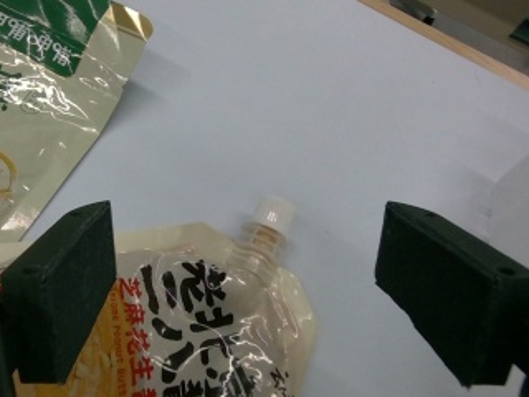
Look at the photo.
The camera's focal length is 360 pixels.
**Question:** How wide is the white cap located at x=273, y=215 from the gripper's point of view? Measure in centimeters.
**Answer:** 1.8 centimetres

